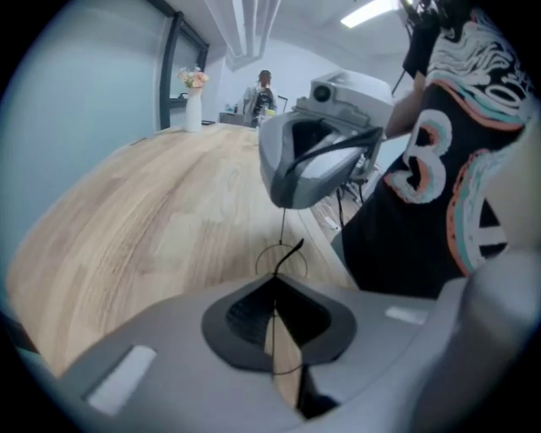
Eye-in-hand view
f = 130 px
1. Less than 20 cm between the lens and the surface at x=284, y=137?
yes
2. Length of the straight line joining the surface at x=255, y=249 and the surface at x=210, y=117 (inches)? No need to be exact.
approximately 104 in
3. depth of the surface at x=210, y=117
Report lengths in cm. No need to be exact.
approximately 183 cm
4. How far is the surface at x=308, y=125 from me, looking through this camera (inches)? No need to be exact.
approximately 4 in
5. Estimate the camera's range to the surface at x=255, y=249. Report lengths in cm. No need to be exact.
approximately 19 cm
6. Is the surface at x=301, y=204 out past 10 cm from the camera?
no
